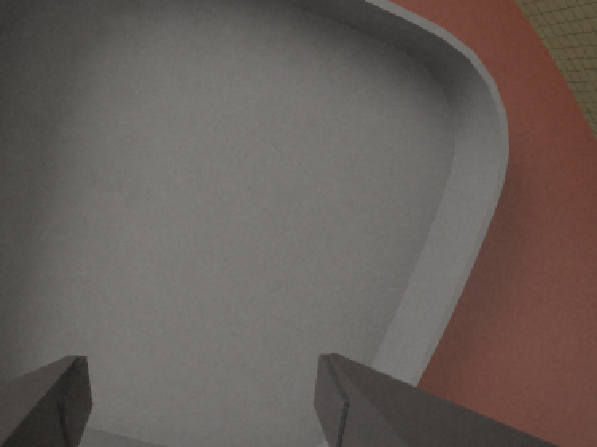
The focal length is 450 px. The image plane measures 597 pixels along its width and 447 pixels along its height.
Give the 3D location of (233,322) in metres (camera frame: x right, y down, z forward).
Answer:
(-0.034, 0.052, 0.232)

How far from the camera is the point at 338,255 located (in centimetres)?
23.7

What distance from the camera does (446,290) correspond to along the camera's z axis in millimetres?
215

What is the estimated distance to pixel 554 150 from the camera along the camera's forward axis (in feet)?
0.85

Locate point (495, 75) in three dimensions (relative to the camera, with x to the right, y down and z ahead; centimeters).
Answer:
(11.6, -8.6, 23.9)

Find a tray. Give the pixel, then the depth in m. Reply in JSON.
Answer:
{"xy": [193, 199], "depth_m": 0.214}

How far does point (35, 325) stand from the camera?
0.21m

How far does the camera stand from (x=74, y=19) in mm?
182

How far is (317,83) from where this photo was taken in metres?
0.22

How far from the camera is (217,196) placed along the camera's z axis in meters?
0.22

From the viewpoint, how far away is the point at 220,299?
8.97 inches
